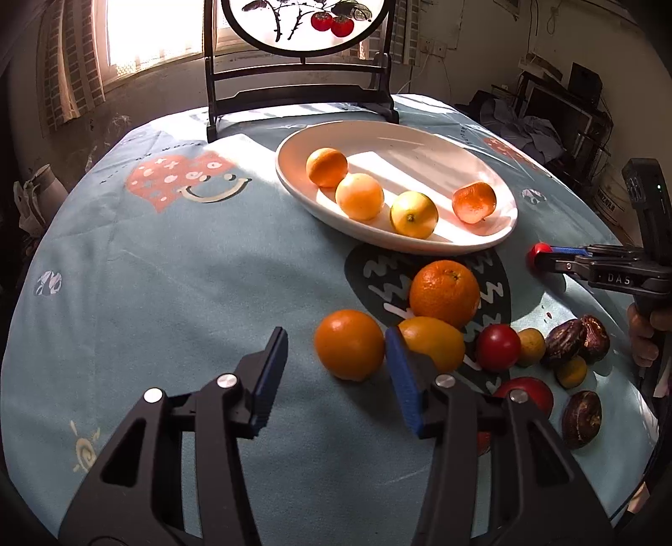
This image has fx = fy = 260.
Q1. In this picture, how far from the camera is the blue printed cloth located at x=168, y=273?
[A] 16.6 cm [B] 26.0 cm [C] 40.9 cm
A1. [A] 16.6 cm

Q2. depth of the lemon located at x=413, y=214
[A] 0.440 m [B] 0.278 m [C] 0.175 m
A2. [C] 0.175 m

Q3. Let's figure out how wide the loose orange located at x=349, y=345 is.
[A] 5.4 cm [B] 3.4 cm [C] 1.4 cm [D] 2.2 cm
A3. [B] 3.4 cm

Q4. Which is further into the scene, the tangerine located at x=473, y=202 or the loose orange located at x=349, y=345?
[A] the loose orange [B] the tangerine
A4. [B] the tangerine

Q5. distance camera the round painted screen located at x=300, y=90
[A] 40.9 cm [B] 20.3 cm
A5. [A] 40.9 cm

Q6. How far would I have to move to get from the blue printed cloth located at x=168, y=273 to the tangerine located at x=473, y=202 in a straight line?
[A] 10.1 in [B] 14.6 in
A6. [A] 10.1 in

